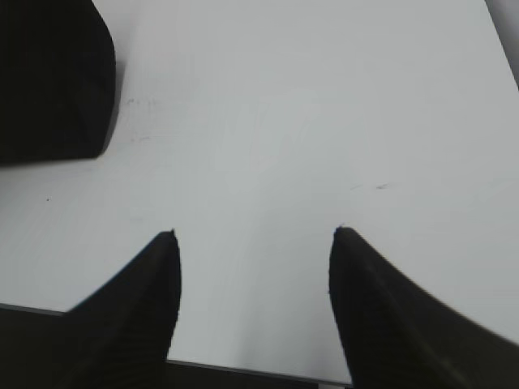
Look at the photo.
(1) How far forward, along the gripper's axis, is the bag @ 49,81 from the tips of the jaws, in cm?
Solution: 26.1 centimetres.
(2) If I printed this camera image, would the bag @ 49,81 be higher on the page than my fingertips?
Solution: Yes.
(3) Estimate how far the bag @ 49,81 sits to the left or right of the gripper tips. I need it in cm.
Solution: Left by 17.8 centimetres.
